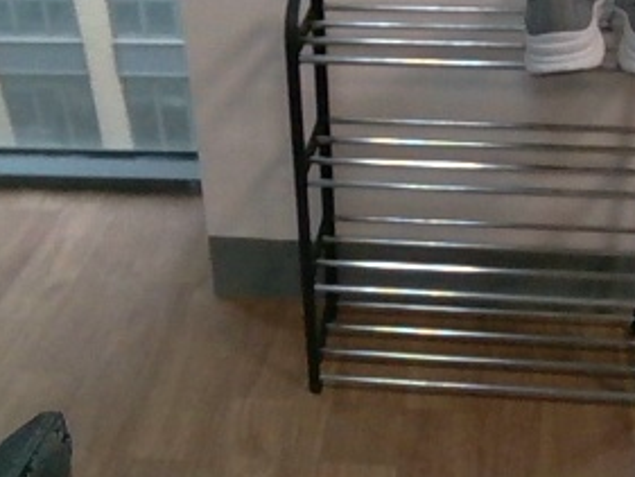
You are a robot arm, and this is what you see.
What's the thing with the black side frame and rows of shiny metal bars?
A shoe rack

distance from the shoes near column 563, row 14 to the spot at column 163, row 419? Answer in inches. Round it.
27 in

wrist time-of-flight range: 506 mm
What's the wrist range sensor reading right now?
The wrist time-of-flight sensor reads 506 mm.

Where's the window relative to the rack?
To the left of it

Which would the camera see as farther away: the spot at column 599, row 10 or the spot at column 172, row 405?
The spot at column 172, row 405

Checking: how far is the spot at column 577, row 412 from my camera right now? Answer in inches. Round it.
45 in

camera to the shoes near column 563, row 14 distance pls
Answer in inches. Round it.
38 in

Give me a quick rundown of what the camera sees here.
A black-framed rack with shiny metal bars stands against a light wall on a wood-look floor. A pair of grey shoes with white soles sits at the top right, and the lower tiers are empty. There's a window on the left and a dark gripper tip in the bottom left corner.

